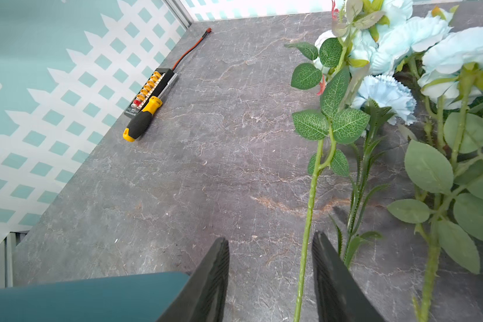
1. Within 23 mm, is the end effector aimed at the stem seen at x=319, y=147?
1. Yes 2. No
2
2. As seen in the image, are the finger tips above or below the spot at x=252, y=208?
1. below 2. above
1
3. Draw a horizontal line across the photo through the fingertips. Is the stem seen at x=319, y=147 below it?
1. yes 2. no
2
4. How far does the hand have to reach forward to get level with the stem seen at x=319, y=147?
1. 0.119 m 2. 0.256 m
1
